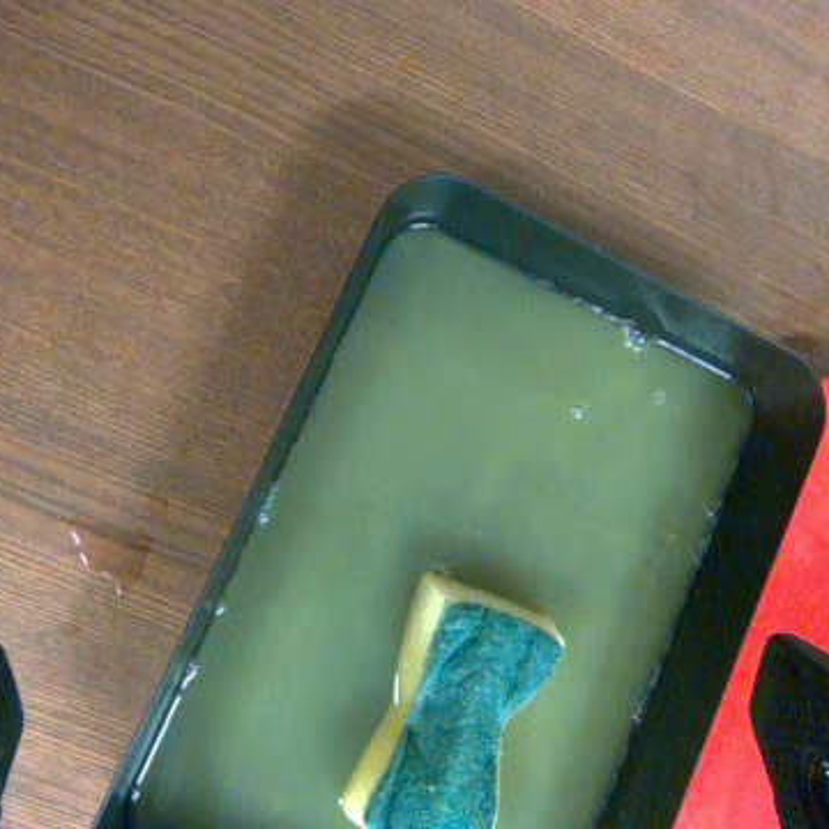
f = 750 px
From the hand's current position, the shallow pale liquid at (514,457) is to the right.
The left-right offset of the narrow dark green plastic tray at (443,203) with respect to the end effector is 1.9 centimetres right.
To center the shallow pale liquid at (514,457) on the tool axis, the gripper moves 5.0 centimetres right and 7.8 centimetres down.
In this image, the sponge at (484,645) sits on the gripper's right.
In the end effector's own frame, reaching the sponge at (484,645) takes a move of 3.4 centimetres right, 12.1 centimetres down and 13.5 centimetres forward.
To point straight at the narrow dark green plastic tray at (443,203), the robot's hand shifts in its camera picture up.
